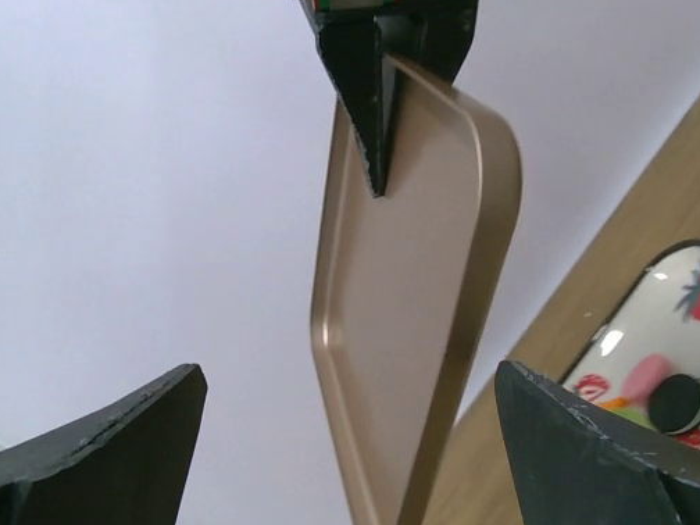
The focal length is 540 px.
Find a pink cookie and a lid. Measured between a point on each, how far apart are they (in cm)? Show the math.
Pink cookie: pixel (653, 368), depth: about 42.6 cm
Lid: pixel (410, 259), depth: about 22.3 cm
Offset in the image plane: about 22.3 cm
Depth offset = 42.6 - 22.3 = 20.3 cm
Distance = sqrt(offset in the image plane^2 + depth offset^2) = sqrt(22.3^2 + 20.3^2) = 30.2 cm
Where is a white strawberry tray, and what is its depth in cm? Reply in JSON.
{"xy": [678, 314], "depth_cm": 44.6}
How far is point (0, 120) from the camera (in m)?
0.634
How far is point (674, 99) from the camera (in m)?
0.628
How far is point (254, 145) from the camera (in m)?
0.644
